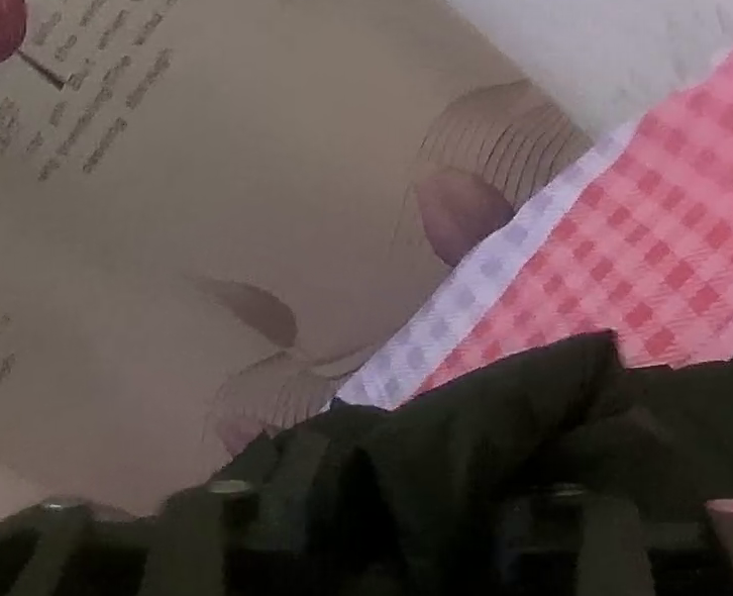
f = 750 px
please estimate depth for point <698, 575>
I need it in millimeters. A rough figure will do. It's 75 mm away.
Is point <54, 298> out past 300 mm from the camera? Yes
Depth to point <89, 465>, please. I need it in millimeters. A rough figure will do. It's 519 mm away.
